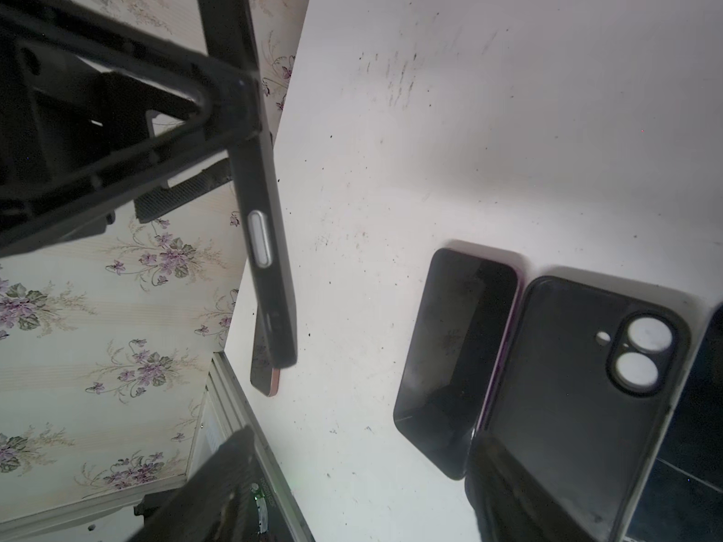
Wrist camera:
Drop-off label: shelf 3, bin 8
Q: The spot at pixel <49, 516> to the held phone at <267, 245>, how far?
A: 79.0 centimeters.
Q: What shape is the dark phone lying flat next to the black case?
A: A rectangle with rounded corners
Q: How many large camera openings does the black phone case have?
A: It has two large camera openings.
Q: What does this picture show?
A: A thin dark object seen edge-on near a black gripper, above a white surface with a dark phone and a black phone case on it, beside floral wallpaper.
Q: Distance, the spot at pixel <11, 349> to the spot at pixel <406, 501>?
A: 60.0 centimeters.
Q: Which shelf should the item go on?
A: Shelf 3
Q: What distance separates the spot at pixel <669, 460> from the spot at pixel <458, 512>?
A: 13.2 centimeters.
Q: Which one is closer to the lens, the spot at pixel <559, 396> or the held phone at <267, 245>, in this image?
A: The held phone at <267, 245>.
